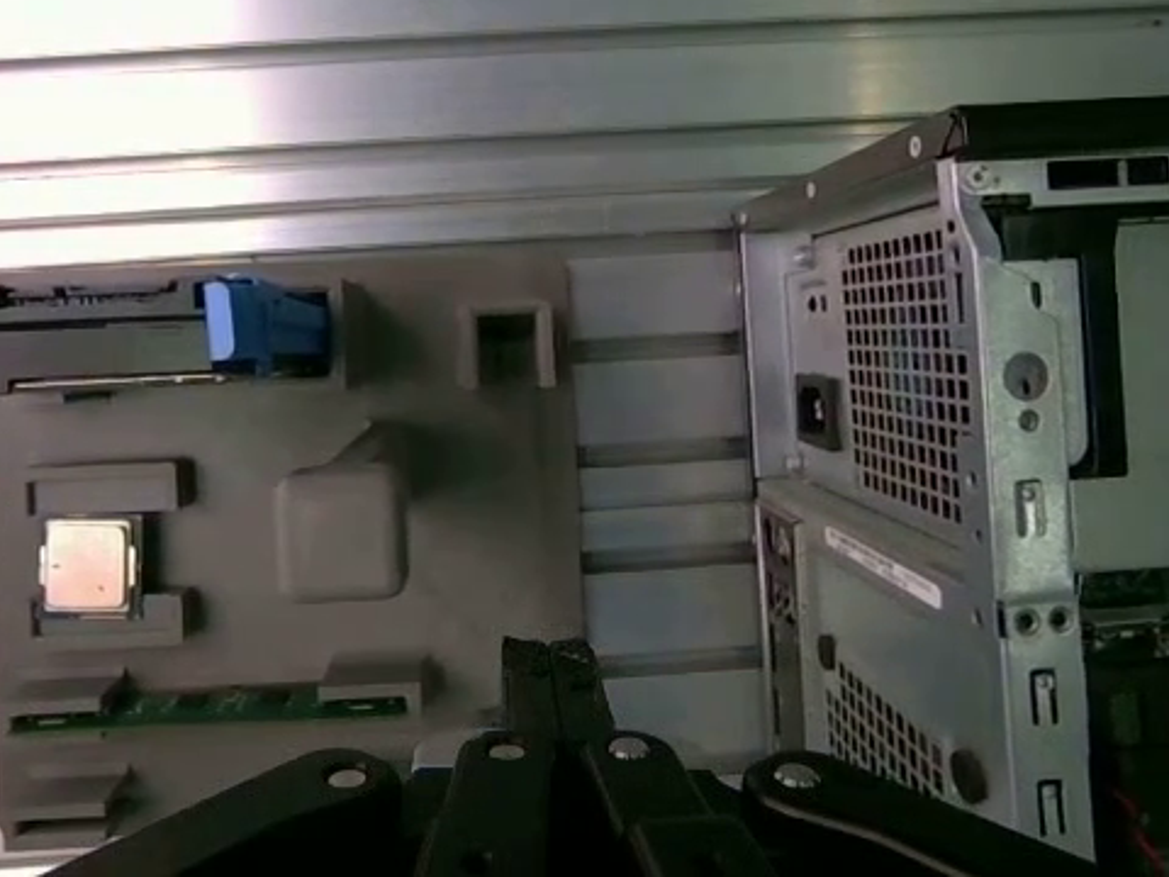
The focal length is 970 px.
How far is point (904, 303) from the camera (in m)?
0.26
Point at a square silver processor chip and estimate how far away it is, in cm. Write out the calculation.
Pixel: (88, 566)
Edges: (40, 566), (137, 566)
Span in pixels = 137 - 40 = 97 px
Physical span: about 3.4 cm
Distance from the camera = focal length * physical span / span in pixels = 970 * 3.4 / 97 = 34.0 cm
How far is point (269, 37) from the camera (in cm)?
36.7
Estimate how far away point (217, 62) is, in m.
0.37
